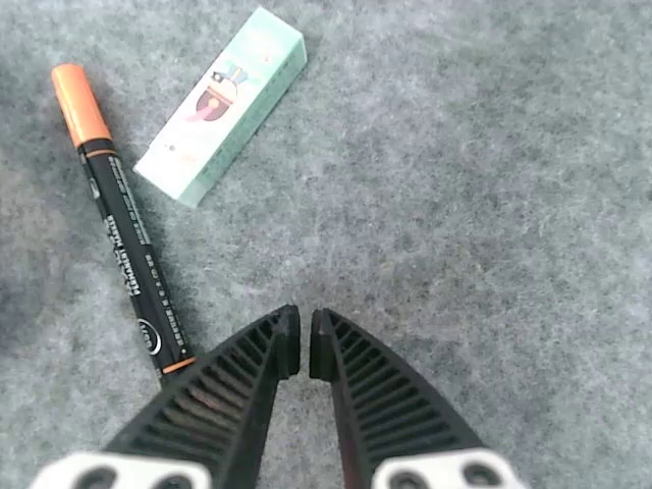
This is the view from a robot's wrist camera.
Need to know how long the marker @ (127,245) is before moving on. 100 mm
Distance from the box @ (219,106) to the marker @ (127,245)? 49 mm
